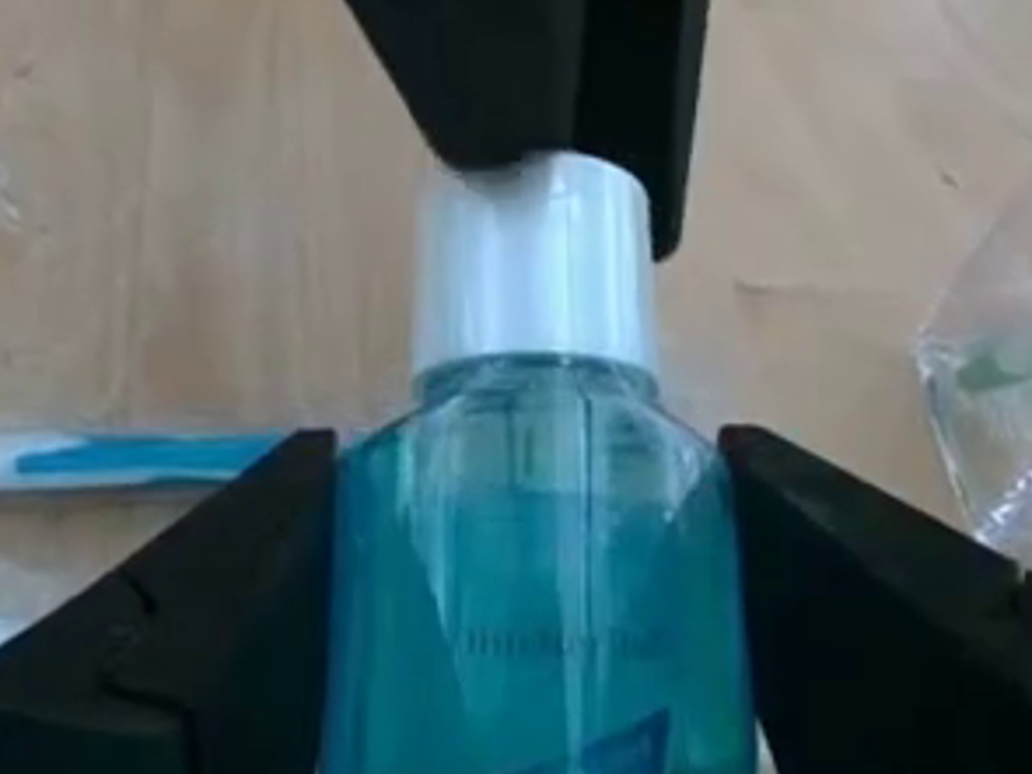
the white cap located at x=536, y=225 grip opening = 2 cm
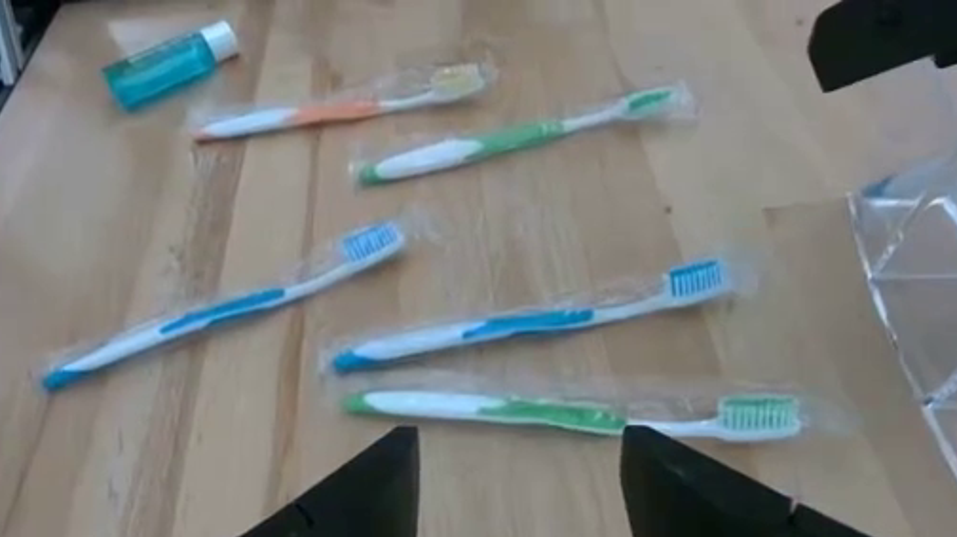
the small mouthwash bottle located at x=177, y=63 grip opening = 3 cm
